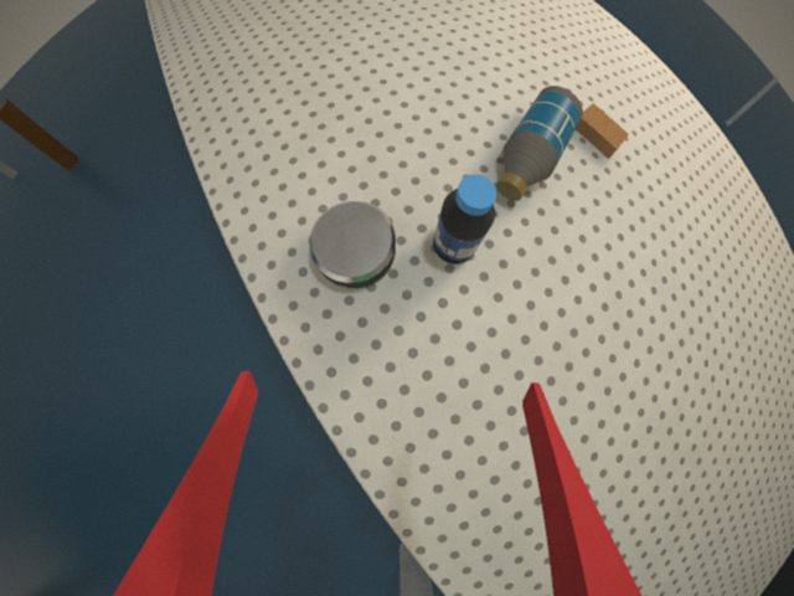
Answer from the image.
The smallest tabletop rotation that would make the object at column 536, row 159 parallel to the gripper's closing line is 58°.
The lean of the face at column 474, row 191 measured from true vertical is 90°.
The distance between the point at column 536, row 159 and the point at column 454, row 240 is 136 mm.
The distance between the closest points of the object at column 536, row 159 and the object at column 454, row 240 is 49 mm.
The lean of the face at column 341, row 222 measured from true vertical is 90°.
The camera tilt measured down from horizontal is 78°.
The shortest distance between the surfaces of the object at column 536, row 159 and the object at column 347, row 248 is 120 mm.
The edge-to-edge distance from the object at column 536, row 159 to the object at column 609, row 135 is 9 mm.
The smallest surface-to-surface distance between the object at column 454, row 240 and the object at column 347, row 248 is 39 mm.
